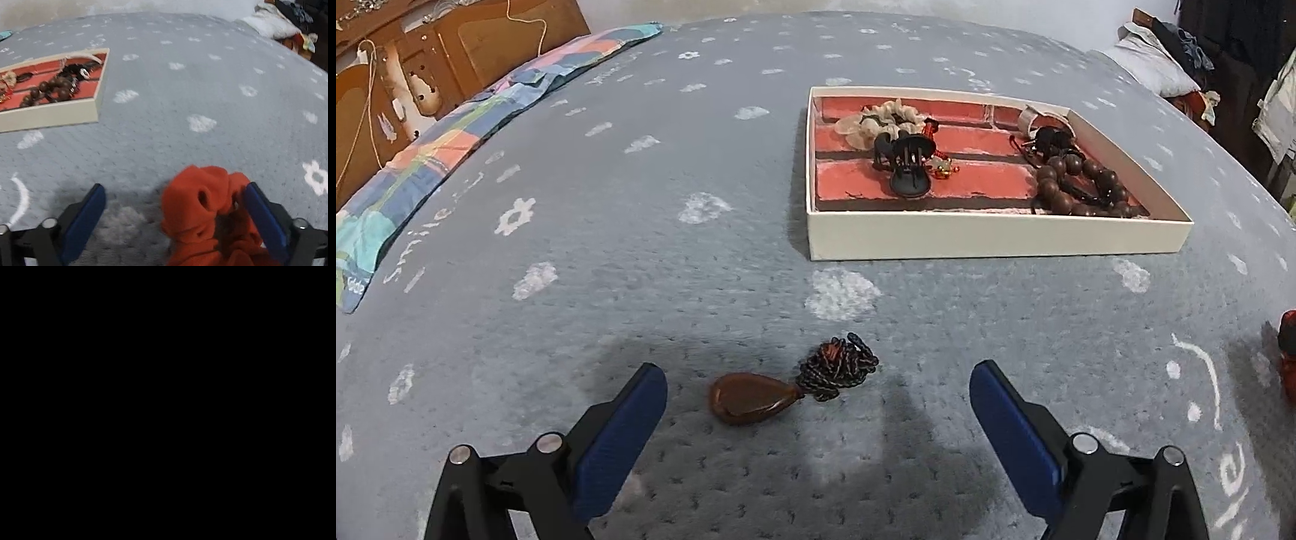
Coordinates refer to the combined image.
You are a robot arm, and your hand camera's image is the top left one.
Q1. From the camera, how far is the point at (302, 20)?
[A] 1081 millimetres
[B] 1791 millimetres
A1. A

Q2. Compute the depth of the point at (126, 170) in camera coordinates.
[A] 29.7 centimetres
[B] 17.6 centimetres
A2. B

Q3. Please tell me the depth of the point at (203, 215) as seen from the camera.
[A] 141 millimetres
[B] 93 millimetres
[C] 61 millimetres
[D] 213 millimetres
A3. B

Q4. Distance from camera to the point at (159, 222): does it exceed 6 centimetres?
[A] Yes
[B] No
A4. A

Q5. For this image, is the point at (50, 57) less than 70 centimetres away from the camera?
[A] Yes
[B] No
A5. A

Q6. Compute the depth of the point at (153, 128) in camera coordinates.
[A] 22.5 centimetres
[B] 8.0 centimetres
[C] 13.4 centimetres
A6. A

